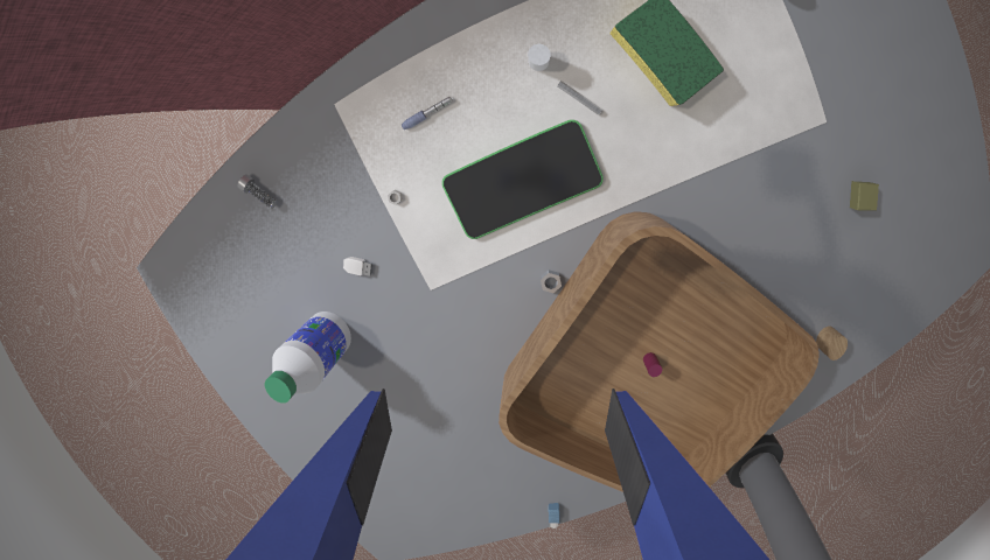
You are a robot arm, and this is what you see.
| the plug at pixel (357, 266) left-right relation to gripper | Left. |
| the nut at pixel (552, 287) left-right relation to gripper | Right. |
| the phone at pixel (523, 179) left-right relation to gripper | Right. |
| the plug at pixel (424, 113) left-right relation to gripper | Left. |
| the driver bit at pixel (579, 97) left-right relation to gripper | Right. |
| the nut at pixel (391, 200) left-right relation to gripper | Left. |
